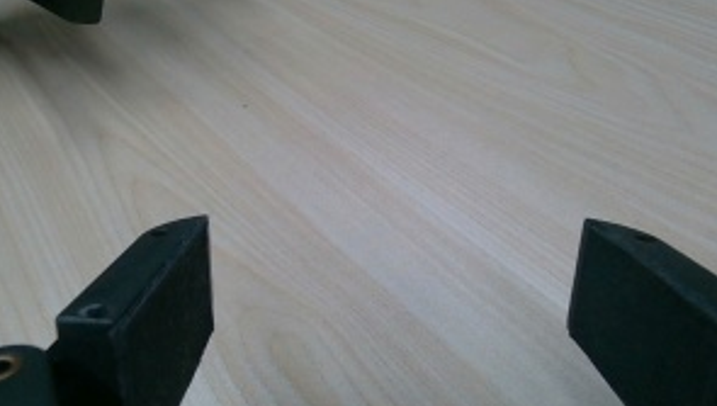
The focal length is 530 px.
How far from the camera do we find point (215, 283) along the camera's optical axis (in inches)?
6.59

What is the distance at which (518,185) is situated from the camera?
0.607ft

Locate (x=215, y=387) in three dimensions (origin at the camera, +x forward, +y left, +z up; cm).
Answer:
(14.3, 4.0, -5.1)

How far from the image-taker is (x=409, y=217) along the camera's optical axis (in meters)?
0.179

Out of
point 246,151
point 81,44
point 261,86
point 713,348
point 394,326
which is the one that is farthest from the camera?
point 81,44

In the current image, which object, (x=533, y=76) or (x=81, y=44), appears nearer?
(x=533, y=76)

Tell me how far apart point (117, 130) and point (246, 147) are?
63mm

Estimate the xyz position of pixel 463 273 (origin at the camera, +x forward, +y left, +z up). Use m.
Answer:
(0.162, -0.032, -0.022)

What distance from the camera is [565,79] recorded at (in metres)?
0.224

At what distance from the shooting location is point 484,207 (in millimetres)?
179

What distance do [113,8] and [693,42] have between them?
0.305m

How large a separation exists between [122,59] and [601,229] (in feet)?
0.825

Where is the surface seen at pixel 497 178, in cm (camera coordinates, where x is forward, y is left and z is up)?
(18.8, -4.9, 0.9)

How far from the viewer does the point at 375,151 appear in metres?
0.203

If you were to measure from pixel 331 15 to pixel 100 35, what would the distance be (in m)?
0.130

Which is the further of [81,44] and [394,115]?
[81,44]

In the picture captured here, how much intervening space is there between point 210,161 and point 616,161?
151 millimetres

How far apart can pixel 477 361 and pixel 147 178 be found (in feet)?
0.460

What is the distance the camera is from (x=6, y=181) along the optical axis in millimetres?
211

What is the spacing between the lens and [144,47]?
0.901ft

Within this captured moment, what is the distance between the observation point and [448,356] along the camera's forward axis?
14.5 centimetres

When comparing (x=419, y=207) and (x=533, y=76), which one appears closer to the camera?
(x=419, y=207)

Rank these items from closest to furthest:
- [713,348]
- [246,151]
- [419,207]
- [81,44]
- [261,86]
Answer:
[713,348] < [419,207] < [246,151] < [261,86] < [81,44]
